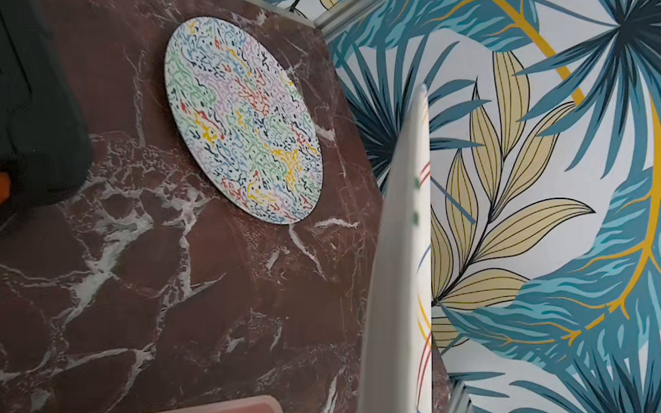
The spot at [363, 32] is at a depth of 77.0 cm.
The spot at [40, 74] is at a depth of 26.7 cm.
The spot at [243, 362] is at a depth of 38.4 cm.
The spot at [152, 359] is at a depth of 32.1 cm.
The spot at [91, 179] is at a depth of 33.3 cm.
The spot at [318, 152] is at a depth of 64.4 cm.
